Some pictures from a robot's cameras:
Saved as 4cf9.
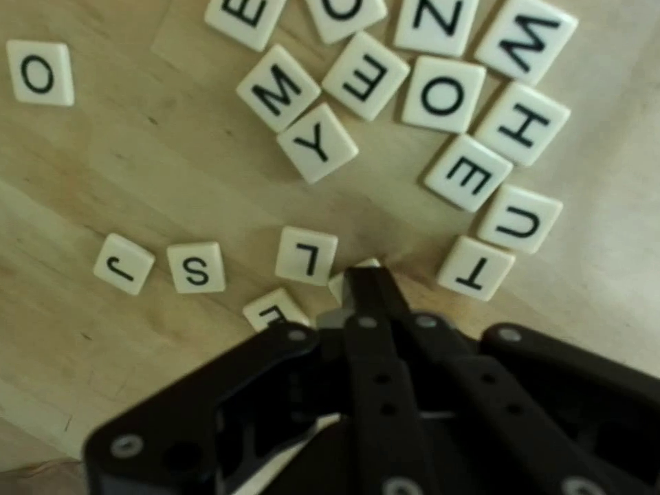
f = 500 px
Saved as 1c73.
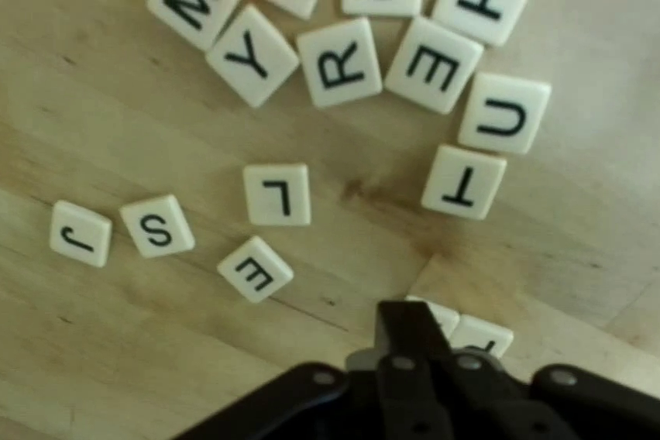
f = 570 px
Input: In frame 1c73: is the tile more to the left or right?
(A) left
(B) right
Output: B
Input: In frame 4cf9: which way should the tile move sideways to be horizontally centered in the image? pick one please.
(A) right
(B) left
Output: B
